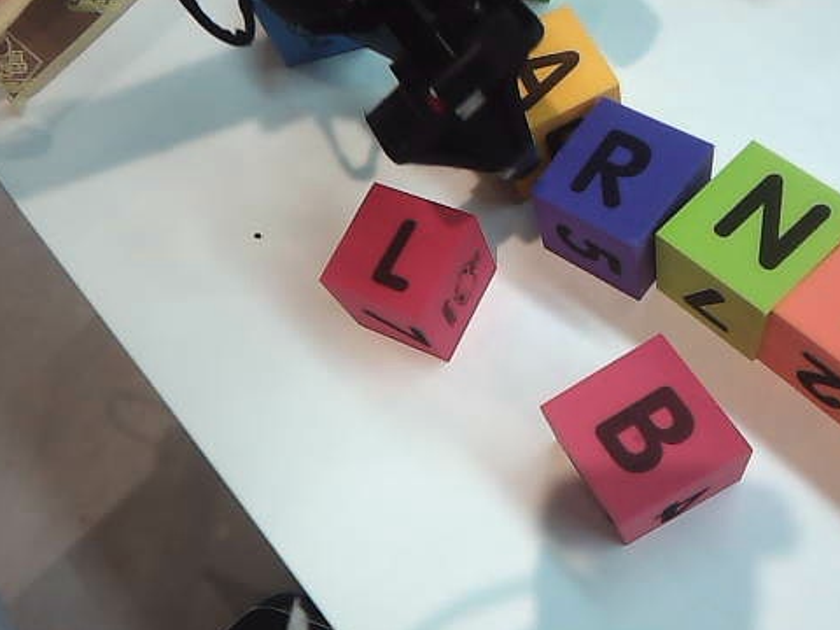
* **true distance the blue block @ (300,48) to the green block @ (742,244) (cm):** 26.4
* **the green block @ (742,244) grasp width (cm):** 6.6
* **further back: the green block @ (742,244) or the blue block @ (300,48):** blue block
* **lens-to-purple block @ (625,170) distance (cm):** 30.9
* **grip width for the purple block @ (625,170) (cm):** 5.1
